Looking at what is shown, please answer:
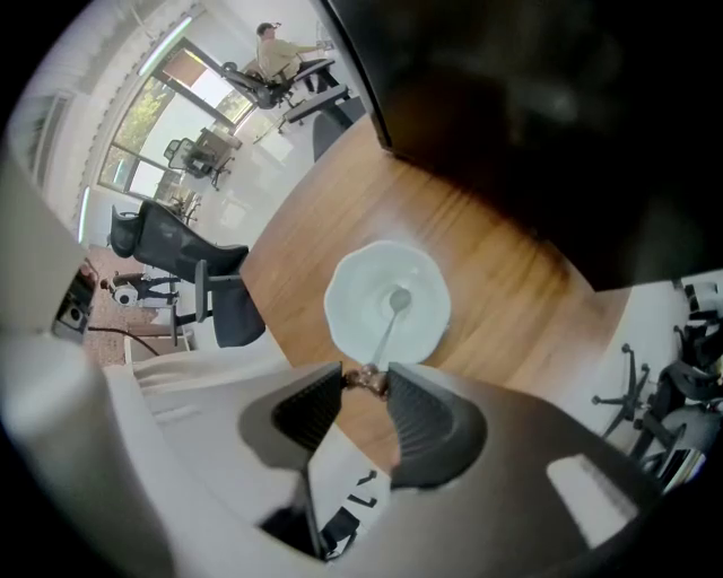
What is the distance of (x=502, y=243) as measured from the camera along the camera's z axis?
172 millimetres

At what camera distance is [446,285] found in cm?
19.4

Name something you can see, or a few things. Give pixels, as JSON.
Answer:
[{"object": "white cup", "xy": [363, 297]}]

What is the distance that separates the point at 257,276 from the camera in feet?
1.068

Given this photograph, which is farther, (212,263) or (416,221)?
(212,263)

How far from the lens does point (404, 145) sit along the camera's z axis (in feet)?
0.631

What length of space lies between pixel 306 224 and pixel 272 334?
0.215 m

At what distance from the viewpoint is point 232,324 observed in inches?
30.33

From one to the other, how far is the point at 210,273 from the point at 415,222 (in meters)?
1.091

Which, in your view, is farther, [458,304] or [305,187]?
[305,187]

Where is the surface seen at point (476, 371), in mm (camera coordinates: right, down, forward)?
(134, 108, 168)

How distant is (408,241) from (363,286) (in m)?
0.104

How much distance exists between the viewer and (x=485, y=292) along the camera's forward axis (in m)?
0.176

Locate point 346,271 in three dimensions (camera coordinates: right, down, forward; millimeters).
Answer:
(-16, -9, 150)

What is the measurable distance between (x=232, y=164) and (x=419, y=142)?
12.022 feet

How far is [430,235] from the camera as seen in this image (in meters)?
0.208

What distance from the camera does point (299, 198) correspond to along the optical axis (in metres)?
0.302

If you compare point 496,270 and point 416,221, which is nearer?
point 496,270
